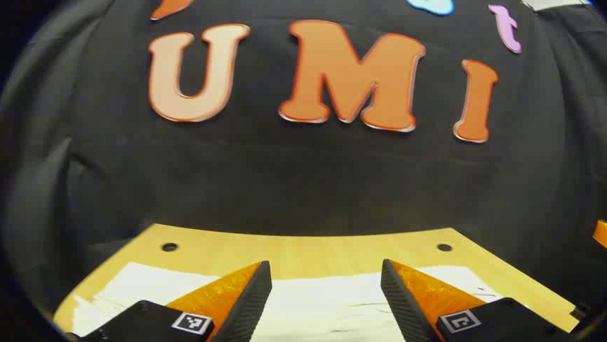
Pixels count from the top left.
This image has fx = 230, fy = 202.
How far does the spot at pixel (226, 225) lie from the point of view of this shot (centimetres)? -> 70.5
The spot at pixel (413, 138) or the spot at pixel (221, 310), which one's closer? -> spot at pixel (221, 310)
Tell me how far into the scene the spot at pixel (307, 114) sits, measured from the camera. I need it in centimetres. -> 58.0
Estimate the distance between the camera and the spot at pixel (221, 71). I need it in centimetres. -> 54.1
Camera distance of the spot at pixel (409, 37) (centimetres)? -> 48.1
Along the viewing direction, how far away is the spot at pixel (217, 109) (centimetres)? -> 57.9
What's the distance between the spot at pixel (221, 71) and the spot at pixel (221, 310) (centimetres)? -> 62.5
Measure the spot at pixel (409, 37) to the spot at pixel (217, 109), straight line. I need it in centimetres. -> 59.1
